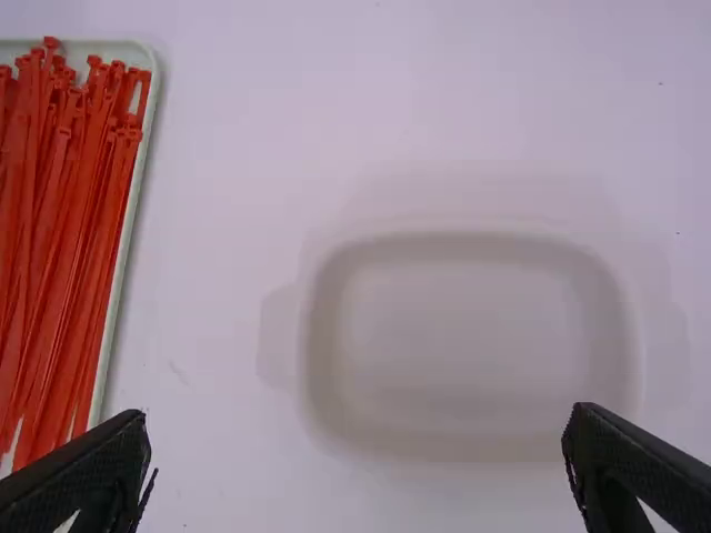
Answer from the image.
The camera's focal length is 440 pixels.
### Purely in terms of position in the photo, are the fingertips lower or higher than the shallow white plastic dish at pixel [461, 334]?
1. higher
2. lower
2.

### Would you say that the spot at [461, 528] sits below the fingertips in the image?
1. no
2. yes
2.

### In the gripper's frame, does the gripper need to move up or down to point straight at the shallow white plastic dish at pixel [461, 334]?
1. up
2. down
2.

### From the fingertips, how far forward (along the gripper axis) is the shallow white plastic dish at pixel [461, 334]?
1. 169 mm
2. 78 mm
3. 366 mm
1.

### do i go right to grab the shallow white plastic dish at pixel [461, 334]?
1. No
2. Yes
2.

